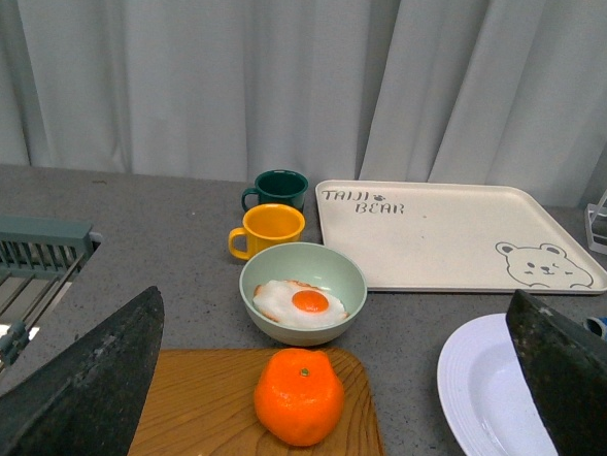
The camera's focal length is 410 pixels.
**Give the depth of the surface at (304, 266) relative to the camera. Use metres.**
Roughly 0.49 m from the viewpoint.

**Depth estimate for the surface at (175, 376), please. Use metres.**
About 0.37 m from the camera.

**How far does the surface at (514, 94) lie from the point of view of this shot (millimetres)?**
It's 630 mm away.

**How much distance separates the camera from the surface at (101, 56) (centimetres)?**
About 62 cm.

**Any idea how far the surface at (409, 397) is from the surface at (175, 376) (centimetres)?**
I'd say 22 cm.

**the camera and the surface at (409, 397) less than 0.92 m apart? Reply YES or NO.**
YES

